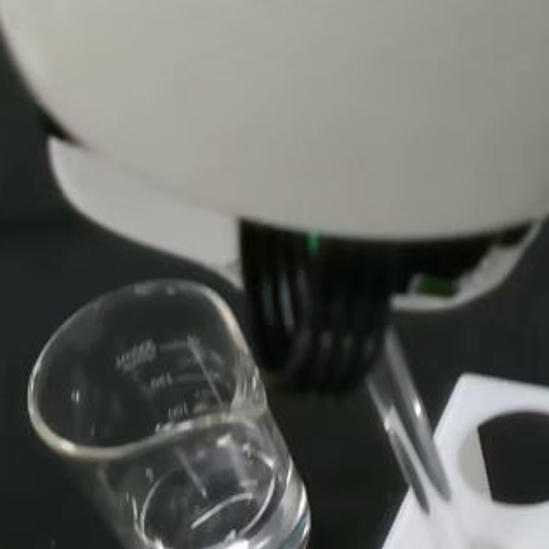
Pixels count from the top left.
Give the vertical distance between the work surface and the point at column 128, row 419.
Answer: It's 4.7 cm up.
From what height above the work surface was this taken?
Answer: The camera is at 31.3 cm.
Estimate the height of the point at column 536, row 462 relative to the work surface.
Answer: Its height is 7.5 cm.
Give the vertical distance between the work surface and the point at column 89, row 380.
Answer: It's 7.5 cm up.
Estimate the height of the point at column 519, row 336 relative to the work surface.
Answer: Its height is 0.0 cm.
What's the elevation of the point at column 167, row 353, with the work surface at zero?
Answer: Its height is 6.6 cm.
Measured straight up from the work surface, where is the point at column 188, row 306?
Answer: It's 8.8 cm up.
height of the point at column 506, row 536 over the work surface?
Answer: Its height is 8.3 cm.
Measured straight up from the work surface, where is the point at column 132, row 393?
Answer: It's 5.6 cm up.
